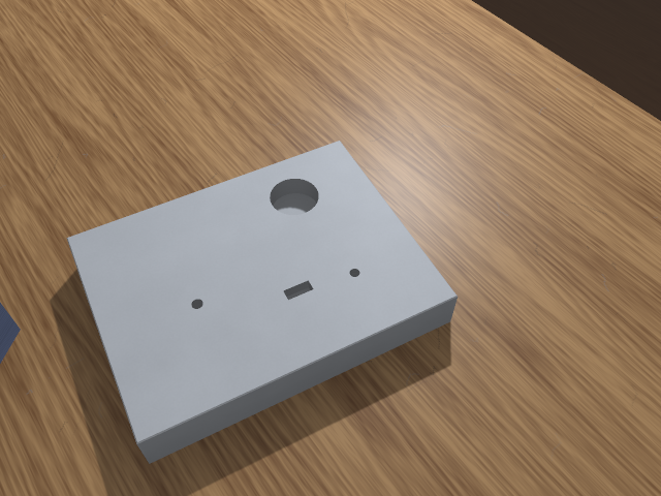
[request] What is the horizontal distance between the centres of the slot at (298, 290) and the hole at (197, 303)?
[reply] About 0.043 metres.
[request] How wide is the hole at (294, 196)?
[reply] About 0.024 metres.
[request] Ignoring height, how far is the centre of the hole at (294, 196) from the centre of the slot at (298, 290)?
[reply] About 0.054 metres.
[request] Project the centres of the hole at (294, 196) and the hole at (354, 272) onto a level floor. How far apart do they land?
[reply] About 0.053 metres.
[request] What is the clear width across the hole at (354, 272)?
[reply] About 0.005 metres.
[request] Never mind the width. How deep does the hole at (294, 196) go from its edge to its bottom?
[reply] About 0.011 metres.
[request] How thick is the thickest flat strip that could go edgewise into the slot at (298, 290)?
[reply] About 0.005 metres.
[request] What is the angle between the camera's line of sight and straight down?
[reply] About 37 deg.
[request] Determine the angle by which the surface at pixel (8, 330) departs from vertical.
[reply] About 0 deg.
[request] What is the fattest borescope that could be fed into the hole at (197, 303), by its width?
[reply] About 0.005 metres.
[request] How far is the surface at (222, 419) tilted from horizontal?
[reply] About 90 deg.
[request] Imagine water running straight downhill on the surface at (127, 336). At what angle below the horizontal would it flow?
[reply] About 0 deg.
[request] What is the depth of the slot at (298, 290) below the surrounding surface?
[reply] About 0.006 metres.
